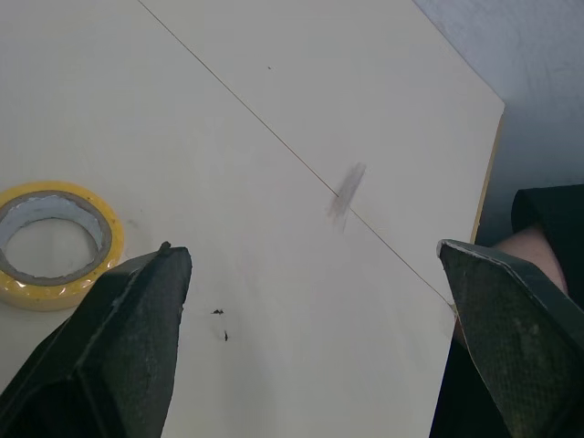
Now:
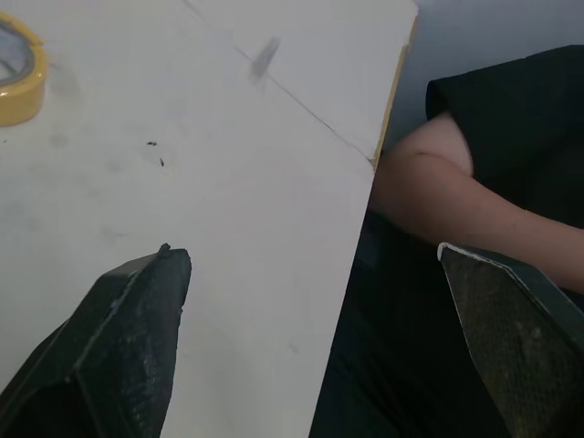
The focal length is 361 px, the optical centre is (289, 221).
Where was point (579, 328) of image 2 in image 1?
on the gripper
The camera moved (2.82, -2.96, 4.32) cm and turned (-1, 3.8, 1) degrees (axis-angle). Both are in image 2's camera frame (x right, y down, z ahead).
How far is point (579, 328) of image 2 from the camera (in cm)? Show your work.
Same point in image 1: it moves with the camera, so can't triangulate
Estimated depth ≈ 5.8 cm
